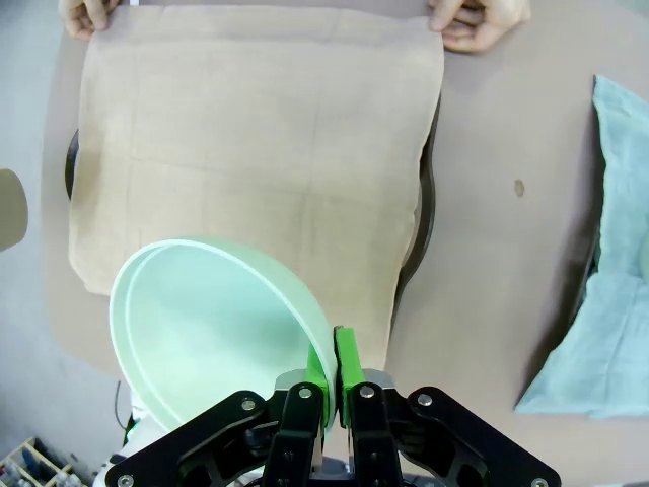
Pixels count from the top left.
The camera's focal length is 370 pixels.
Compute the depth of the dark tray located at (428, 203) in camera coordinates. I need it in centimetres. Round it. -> 30
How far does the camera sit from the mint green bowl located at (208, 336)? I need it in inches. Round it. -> 7
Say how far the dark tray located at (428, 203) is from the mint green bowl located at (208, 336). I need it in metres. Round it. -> 0.21
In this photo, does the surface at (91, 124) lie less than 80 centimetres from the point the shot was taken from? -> Yes.
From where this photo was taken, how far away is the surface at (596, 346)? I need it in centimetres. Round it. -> 31
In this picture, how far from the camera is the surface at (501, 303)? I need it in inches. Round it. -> 13
